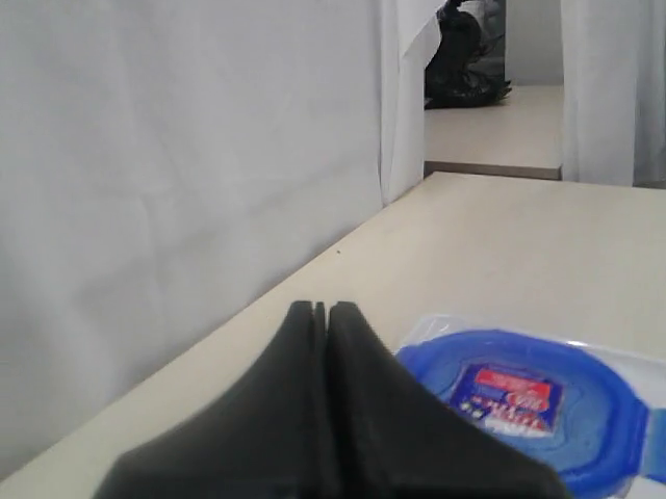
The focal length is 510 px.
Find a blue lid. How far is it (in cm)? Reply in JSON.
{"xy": [548, 399], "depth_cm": 17.6}
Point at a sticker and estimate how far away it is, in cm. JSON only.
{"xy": [514, 402], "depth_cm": 17.6}
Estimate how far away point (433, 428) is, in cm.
6.8
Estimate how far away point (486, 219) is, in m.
0.783
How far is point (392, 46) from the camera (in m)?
0.801
